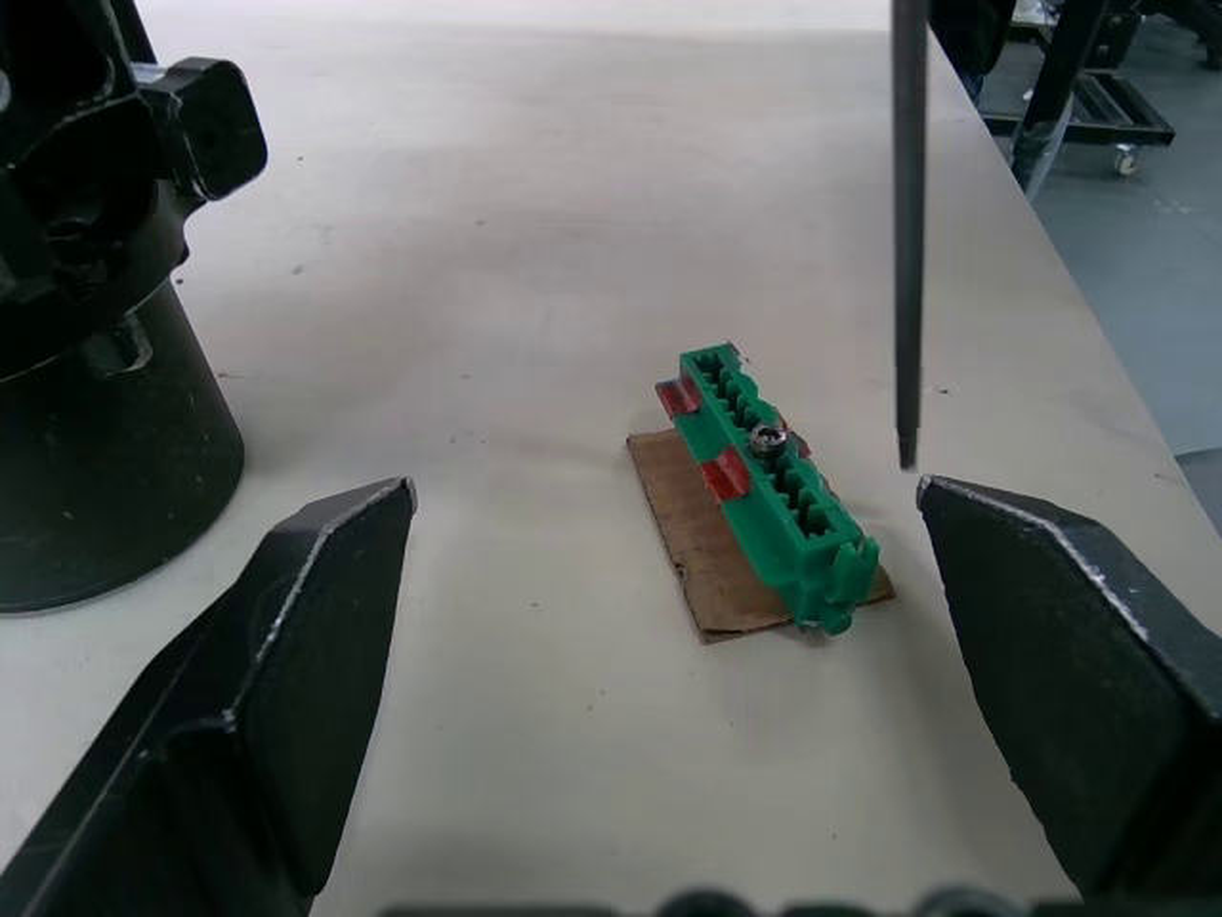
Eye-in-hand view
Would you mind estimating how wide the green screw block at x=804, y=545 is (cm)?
I'd estimate 1.3 cm.

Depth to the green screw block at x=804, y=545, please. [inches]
It's 3.6 in away.

